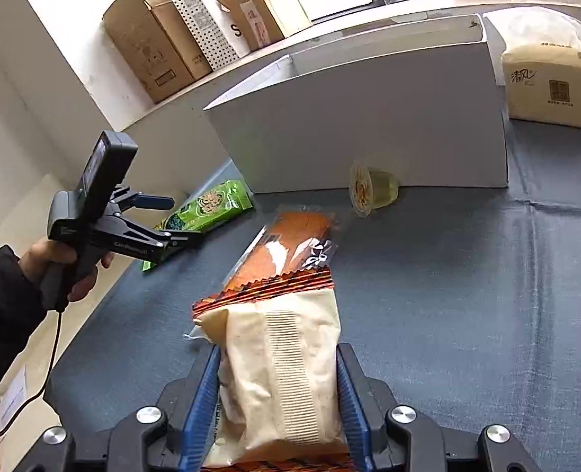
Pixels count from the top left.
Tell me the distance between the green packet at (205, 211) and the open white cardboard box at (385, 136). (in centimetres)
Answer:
22.3
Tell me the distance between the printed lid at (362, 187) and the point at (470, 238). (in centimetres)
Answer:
9.7
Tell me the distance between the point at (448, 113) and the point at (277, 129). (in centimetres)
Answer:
16.0
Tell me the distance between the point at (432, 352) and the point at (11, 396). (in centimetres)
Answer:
122.8
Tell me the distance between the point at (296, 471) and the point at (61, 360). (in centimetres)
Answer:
36.5
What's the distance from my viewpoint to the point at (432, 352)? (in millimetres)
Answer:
158
